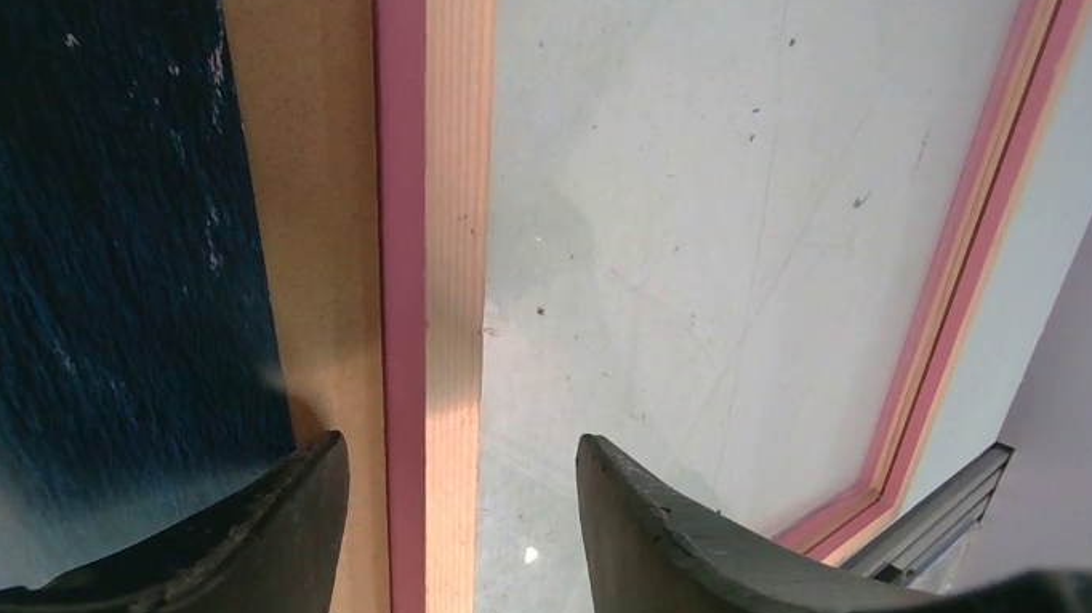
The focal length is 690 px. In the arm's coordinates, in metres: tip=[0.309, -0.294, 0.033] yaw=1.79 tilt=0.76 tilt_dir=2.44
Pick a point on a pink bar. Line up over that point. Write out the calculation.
Pink bar: at (409, 429)
Where the gripper would land: (431, 434)
Error right in the picture ≈ -0.003 m
Error up in the picture ≈ 0.001 m
Picture right, in the arm's axes = (cos(yaw), sin(yaw)) = (cos(1.79), sin(1.79)) = (-0.217, 0.976)
Picture up, in the arm's axes = (-sin(yaw), cos(yaw)) = (-0.976, -0.217)
Move = error right · picture right + error up · picture up = -0.003 · (-0.217, 0.976) + 0.001 · (-0.976, -0.217) = (0.000, -0.003) m
Target = tip + move = (0.309, -0.294) + (0.000, -0.003) = (0.309, -0.297) m
Length of the move = √(0.000² + (-0.003)²) = 0.003 m
Lined up before the move (within 0.02 m)? 0.003 < 0.02, so yes
